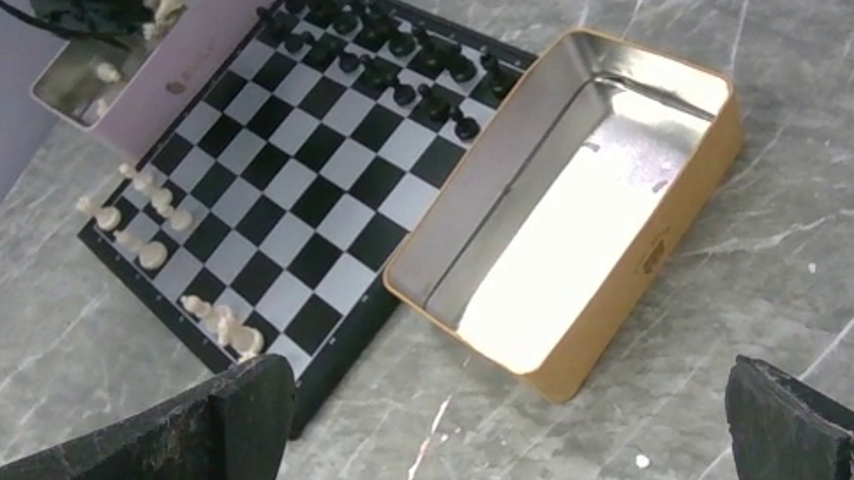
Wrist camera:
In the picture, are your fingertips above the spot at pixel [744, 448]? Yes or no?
Yes
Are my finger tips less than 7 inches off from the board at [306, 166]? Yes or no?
No
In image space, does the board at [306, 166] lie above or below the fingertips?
Above
